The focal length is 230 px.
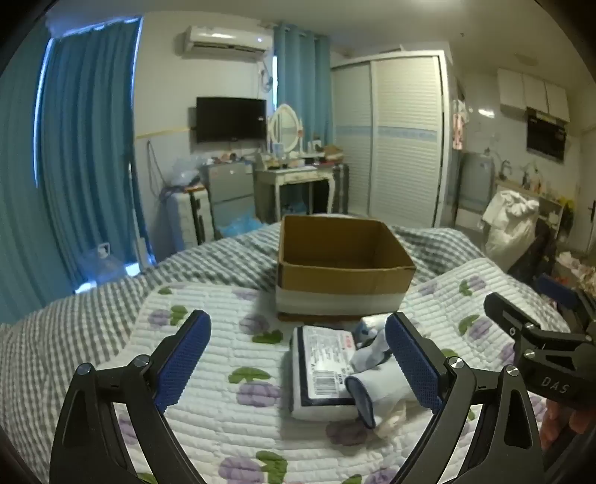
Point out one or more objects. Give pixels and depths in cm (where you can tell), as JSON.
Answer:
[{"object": "dark cuff", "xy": [362, 402], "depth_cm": 17.5}, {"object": "printed label", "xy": [322, 373], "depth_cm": 21.6}, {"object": "open cardboard box", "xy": [345, 268]}, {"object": "patterned cloth", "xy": [259, 365], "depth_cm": 27.4}, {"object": "grey checked cover", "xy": [75, 336]}]

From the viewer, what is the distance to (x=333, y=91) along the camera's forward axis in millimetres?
2397

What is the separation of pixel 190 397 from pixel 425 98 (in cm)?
255.9

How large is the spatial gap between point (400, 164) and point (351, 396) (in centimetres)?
243.5

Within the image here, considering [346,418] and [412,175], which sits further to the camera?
[412,175]

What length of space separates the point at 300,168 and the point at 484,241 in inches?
68.68

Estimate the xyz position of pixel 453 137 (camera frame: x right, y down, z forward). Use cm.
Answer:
(162.5, -116.5, 174.7)

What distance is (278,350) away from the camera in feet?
0.991

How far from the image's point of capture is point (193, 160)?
1.623m

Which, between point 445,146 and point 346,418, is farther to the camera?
point 445,146

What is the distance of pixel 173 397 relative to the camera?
0.062 meters

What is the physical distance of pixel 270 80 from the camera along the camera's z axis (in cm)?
195.3

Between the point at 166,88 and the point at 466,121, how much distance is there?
3059mm

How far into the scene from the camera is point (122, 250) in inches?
64.11

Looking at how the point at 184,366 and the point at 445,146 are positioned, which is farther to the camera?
the point at 445,146

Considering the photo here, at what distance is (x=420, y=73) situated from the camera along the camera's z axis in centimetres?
149.0

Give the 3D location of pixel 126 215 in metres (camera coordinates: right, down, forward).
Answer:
(-1.451, -0.301, 1.568)

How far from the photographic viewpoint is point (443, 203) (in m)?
1.900
